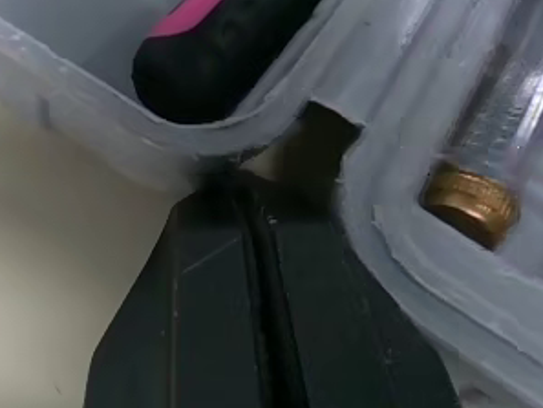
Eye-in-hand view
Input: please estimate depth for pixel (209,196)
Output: 8.9 centimetres
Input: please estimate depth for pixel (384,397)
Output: 6.2 centimetres
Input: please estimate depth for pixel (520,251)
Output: 10.2 centimetres
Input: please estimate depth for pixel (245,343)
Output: 6.4 centimetres
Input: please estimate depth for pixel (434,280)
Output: 8.7 centimetres
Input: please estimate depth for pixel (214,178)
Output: 9.3 centimetres
